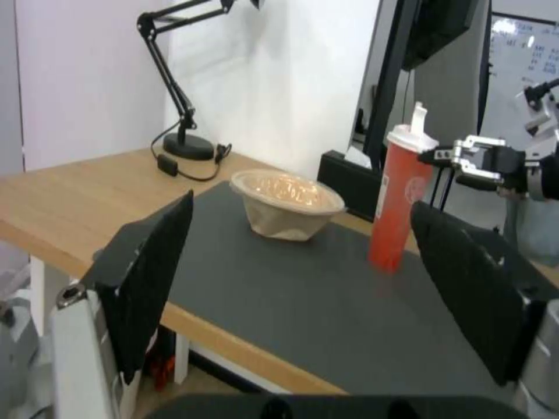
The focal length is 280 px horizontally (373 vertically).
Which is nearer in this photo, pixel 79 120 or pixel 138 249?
pixel 138 249

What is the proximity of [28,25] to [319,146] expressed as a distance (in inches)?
33.29

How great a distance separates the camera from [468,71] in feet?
5.195

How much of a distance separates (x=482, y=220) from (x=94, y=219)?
3.095 meters

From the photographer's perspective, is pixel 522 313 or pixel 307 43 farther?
pixel 307 43

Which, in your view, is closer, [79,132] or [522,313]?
[522,313]

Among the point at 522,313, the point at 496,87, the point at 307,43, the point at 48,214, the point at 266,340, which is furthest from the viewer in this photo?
the point at 496,87

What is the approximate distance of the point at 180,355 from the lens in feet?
3.857

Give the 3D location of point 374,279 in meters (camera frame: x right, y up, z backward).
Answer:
(0.168, -0.093, -0.495)

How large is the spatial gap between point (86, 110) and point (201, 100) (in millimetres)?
366

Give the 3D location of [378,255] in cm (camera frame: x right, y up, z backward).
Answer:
(18.3, -6.5, -51.9)

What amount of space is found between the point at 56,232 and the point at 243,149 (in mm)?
644

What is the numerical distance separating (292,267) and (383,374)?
18.3 centimetres

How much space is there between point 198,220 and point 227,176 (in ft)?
0.814

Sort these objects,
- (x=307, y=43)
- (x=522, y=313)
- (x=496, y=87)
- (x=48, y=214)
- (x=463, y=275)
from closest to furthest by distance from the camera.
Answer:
(x=522, y=313)
(x=463, y=275)
(x=48, y=214)
(x=307, y=43)
(x=496, y=87)

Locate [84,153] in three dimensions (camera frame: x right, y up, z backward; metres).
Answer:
(-0.656, 0.137, -0.954)

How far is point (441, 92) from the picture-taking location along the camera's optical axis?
1784 millimetres

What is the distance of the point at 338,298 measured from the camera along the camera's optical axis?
1.392 feet

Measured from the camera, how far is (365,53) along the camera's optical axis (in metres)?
0.833

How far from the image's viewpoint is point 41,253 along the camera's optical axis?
15.36 inches

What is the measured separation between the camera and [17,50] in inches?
31.49

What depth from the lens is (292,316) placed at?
37.0 centimetres

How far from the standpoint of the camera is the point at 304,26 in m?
0.869
